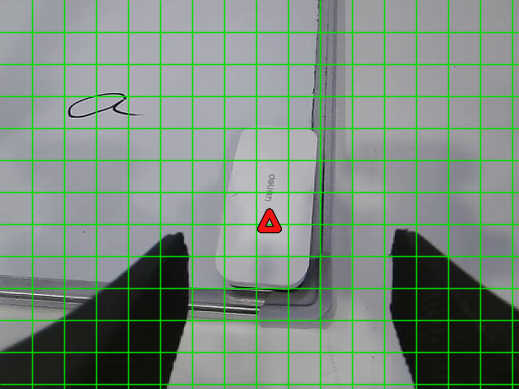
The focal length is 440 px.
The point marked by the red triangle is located 0.184 m from the end effector's fingertips.
